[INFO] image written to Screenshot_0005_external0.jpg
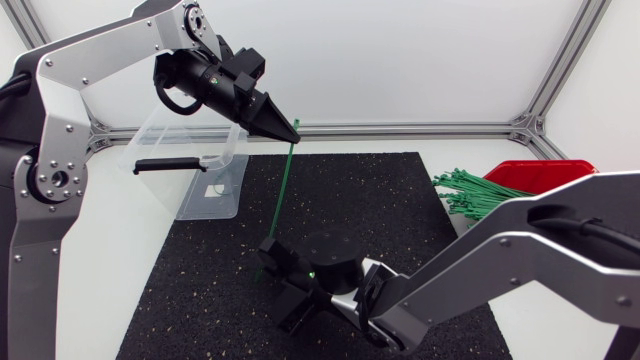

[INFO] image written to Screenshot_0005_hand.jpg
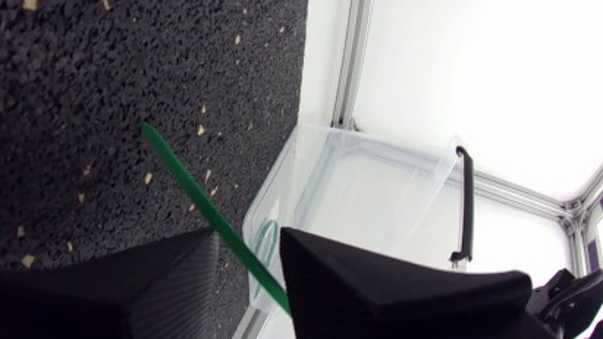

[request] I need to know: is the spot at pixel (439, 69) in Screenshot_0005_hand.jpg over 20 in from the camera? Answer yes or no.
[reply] Yes
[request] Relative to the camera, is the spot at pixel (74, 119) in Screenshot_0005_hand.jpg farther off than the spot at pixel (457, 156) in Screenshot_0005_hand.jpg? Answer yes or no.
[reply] No
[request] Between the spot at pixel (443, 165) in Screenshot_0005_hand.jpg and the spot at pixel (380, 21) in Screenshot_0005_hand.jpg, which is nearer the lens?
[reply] spot at pixel (443, 165) in Screenshot_0005_hand.jpg
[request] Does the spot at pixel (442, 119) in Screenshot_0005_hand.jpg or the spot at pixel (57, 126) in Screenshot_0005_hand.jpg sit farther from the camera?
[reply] spot at pixel (442, 119) in Screenshot_0005_hand.jpg
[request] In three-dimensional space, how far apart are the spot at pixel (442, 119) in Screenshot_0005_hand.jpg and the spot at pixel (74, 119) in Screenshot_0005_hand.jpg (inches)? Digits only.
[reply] 30.1
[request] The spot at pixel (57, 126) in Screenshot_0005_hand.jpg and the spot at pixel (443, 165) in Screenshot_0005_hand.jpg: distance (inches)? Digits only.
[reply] 11.8
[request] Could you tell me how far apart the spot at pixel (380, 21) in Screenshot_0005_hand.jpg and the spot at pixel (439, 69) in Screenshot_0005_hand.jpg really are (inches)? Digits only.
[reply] 6.3
